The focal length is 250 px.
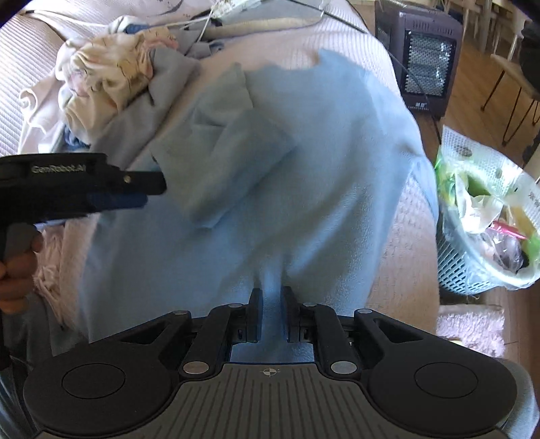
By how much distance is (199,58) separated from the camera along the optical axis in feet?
1.177

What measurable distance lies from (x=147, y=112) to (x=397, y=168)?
0.289m

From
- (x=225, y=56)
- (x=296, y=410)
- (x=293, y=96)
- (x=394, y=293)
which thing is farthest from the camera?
(x=225, y=56)

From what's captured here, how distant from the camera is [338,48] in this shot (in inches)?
10.95

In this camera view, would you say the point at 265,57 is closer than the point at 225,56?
Yes

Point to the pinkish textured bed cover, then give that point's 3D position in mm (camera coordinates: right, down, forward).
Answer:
(401, 243), at (104, 7, 181)

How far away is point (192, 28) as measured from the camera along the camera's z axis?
1.305 ft

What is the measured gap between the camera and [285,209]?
0.188m

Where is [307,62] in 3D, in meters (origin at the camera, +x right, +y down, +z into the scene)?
(0.046, -0.214, 0.259)

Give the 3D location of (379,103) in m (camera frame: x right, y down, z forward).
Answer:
(0.114, -0.138, 0.221)

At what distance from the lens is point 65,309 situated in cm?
22.1

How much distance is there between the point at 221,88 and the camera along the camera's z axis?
0.840 ft

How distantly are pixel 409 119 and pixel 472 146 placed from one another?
174 millimetres

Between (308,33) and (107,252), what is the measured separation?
1.488 ft

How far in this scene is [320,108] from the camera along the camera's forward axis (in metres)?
0.222

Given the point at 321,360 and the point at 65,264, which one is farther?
the point at 65,264

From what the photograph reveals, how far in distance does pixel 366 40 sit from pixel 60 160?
1.475ft

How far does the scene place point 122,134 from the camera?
251 mm
